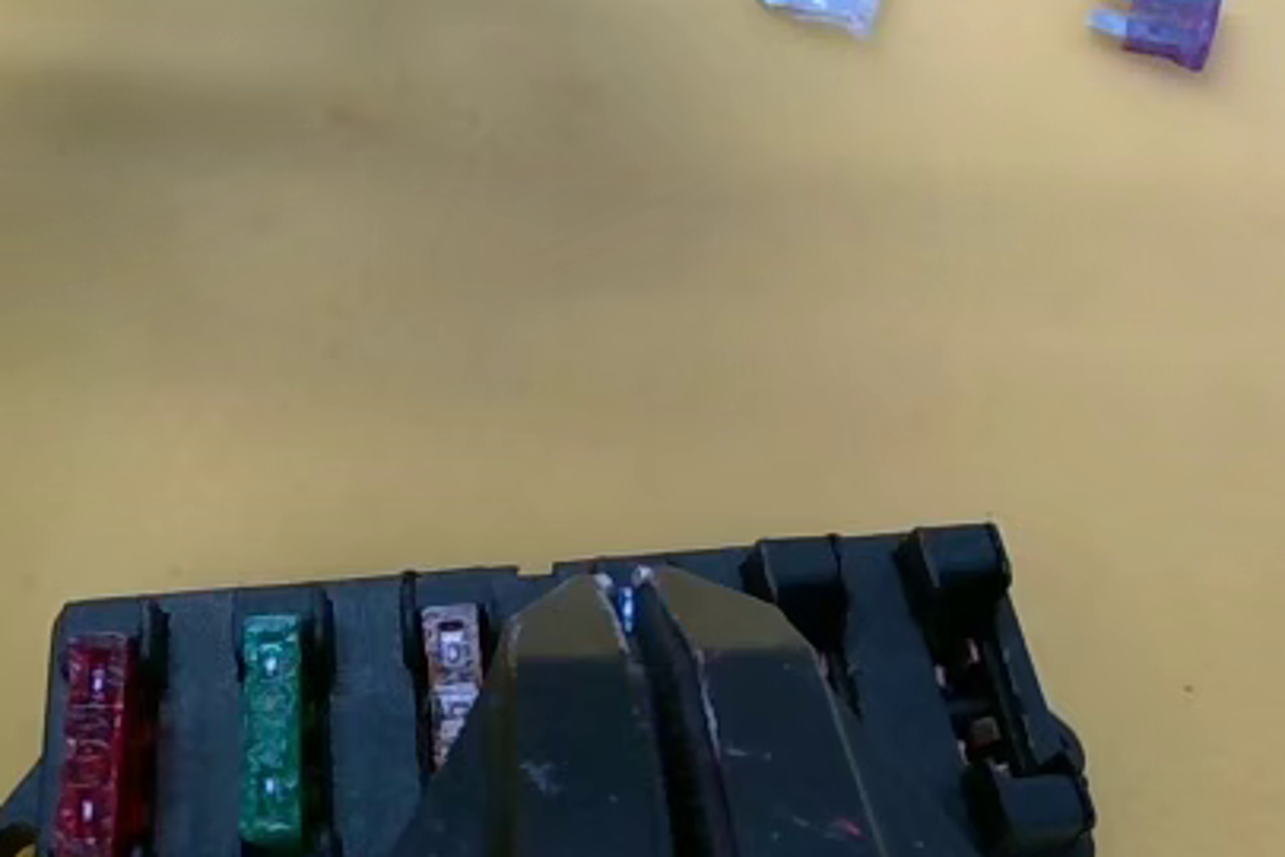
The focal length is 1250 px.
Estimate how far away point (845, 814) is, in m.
0.07
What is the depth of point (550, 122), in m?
0.18
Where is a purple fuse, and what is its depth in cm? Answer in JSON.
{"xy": [1169, 20], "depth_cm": 18.8}
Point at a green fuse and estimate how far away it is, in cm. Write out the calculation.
Position in the image: (274, 655)
Edge pixels: (271, 617), (271, 849)
Span in pixels = 849 - 617 = 232 px
Real span ≈ 2.1 cm
Depth = focal length × real span / span in pixels = 1250 × 2.1 / 232 = 11.3 cm
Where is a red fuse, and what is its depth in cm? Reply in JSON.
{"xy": [106, 795], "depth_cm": 10.5}
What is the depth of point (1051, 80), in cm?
18.6
